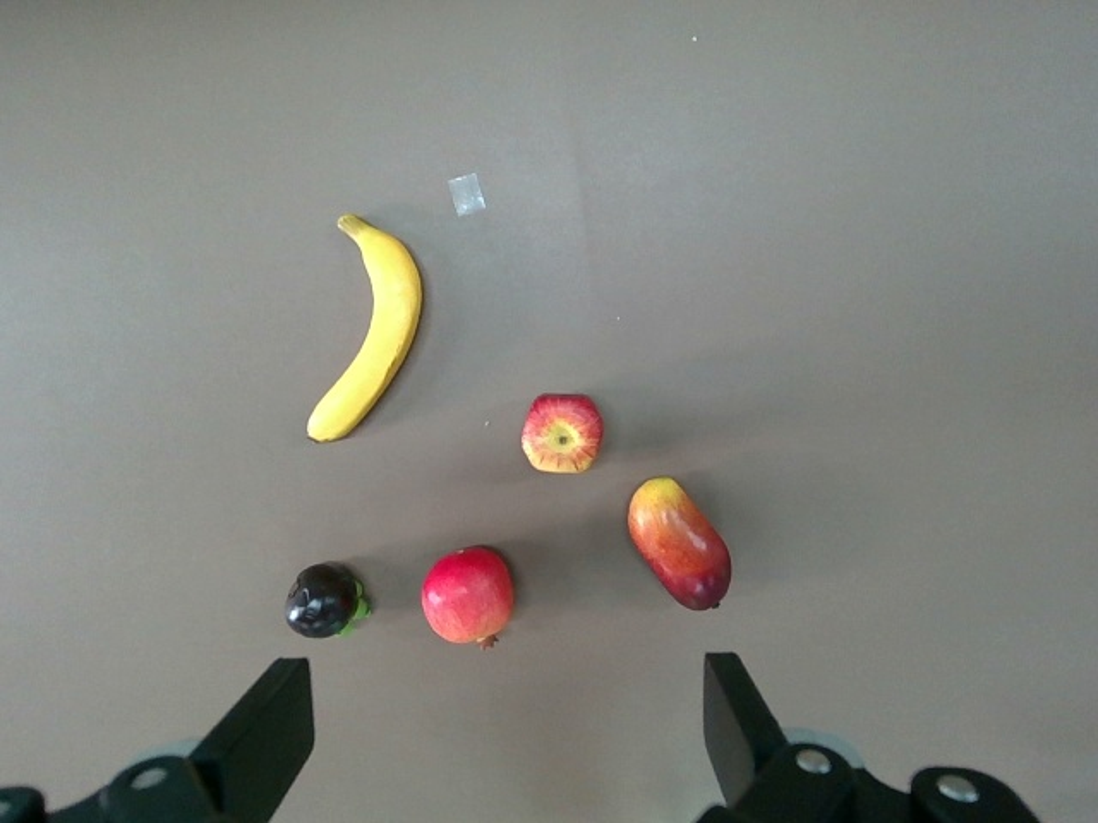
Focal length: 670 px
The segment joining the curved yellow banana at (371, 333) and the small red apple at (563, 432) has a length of 175 millimeters.
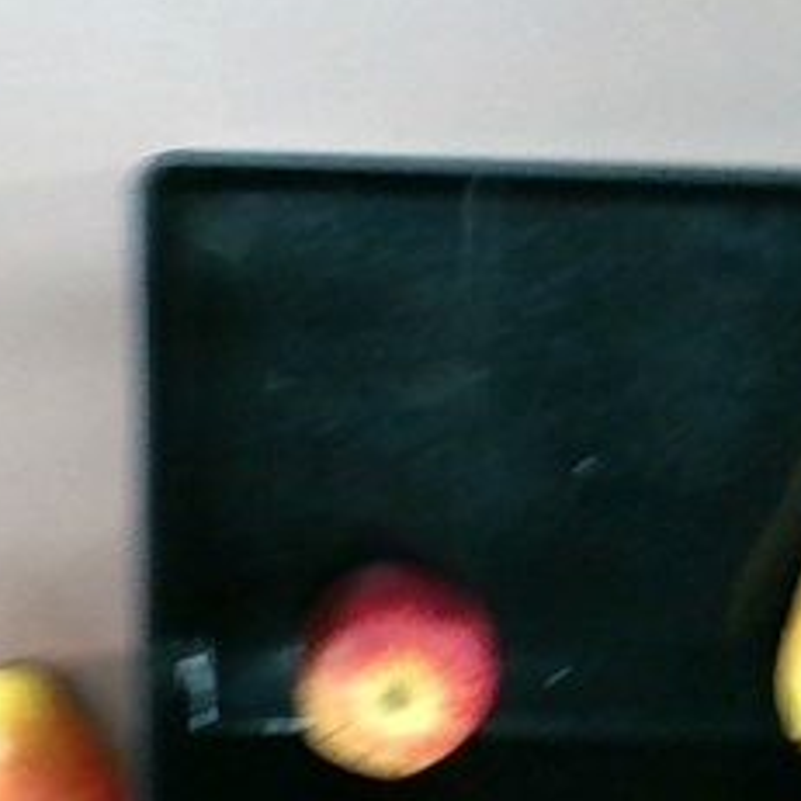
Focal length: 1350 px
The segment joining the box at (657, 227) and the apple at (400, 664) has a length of 178 millimeters.
